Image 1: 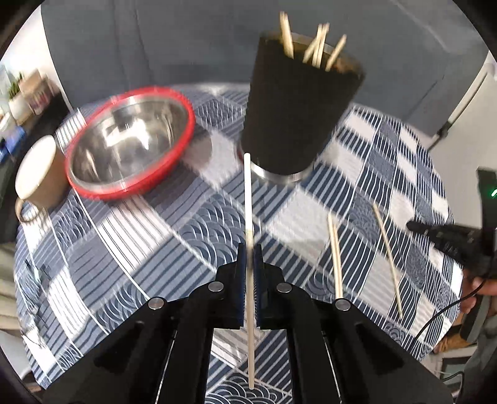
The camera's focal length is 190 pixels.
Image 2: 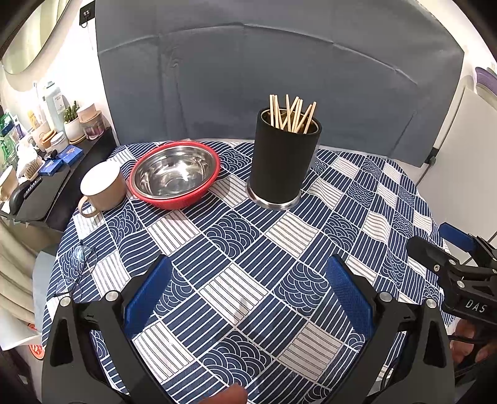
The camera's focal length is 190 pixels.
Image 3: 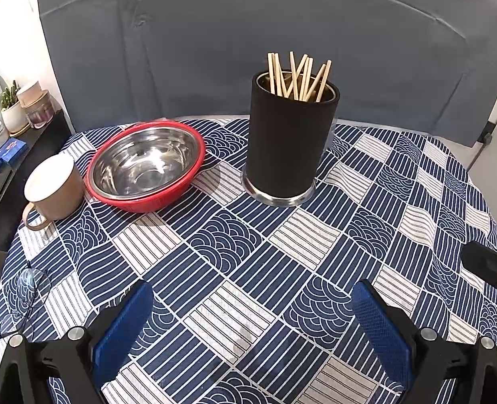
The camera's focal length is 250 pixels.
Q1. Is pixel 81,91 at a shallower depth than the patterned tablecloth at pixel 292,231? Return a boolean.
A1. False

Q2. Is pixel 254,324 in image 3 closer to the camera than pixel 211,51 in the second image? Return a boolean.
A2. True

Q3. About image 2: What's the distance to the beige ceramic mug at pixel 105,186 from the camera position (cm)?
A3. 28.0 centimeters

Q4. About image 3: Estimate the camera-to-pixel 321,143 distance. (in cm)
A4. 29.8 centimeters

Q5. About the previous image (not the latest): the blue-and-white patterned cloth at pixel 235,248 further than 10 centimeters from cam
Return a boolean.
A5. True

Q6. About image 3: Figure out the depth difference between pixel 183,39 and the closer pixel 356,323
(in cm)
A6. 11.0 centimeters

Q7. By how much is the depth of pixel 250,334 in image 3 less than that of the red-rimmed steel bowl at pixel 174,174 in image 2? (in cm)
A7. 14.1 centimeters

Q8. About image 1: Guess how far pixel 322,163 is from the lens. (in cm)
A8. 27.7 centimeters

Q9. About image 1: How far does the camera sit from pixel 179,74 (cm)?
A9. 29.1 centimeters

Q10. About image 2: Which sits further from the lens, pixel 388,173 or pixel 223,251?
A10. Pixel 388,173

